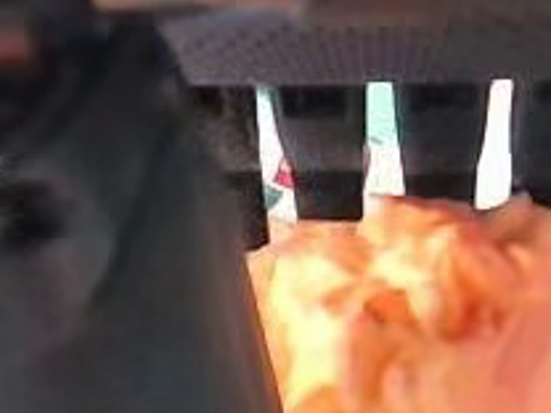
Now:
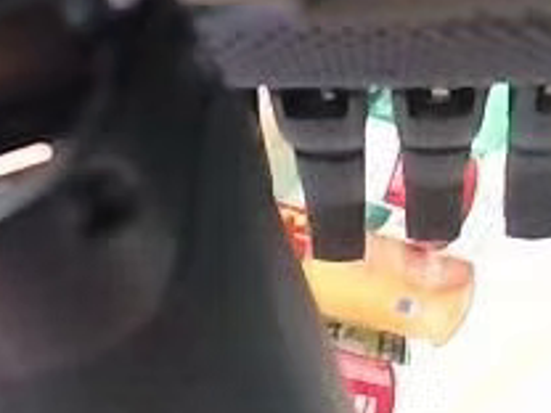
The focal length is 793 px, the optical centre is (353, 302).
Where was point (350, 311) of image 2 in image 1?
hidden
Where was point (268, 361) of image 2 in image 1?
on the gripper
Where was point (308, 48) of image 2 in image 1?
on the gripper
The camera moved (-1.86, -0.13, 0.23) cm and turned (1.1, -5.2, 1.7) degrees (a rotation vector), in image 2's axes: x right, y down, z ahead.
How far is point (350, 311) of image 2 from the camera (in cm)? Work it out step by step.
In image 1: hidden, so can't triangulate
Depth by eye: about 46.8 cm
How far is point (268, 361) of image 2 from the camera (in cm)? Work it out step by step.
In image 1: it moves with the camera, so can't triangulate
Depth by eye: about 5.2 cm
